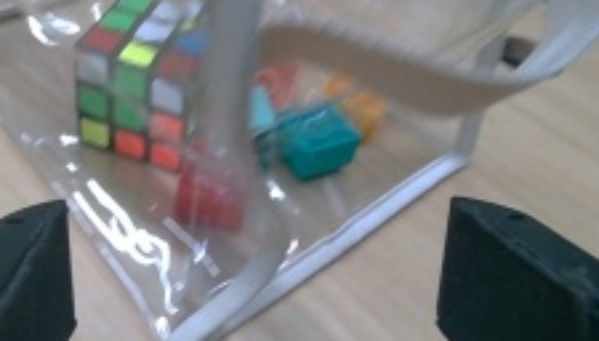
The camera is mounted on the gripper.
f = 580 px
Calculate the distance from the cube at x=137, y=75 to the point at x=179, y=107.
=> about 2 cm
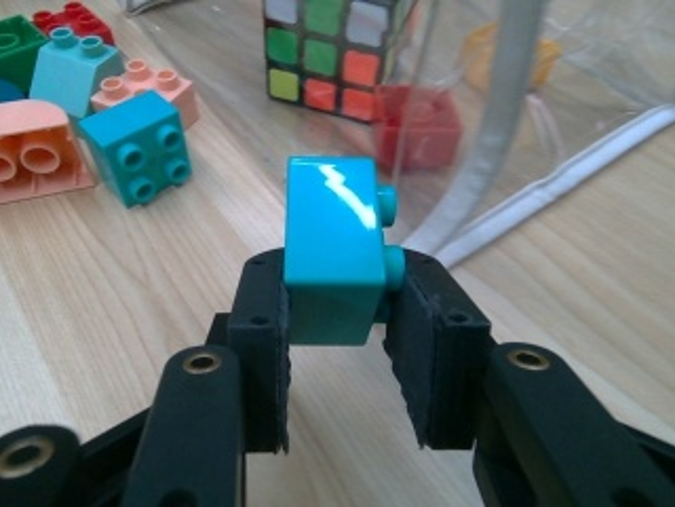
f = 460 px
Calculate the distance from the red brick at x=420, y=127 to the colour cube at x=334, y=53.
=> about 5 cm
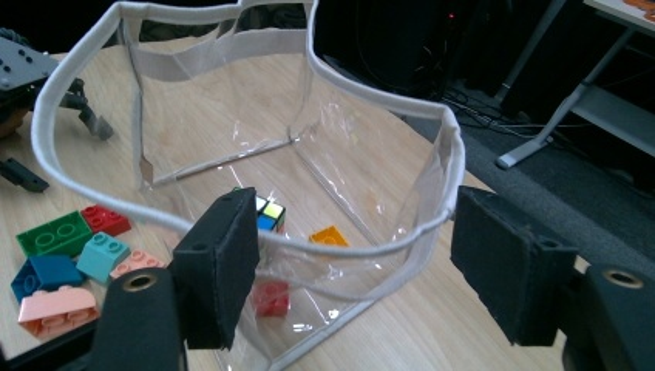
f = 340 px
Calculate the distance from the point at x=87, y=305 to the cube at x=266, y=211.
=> about 15 cm
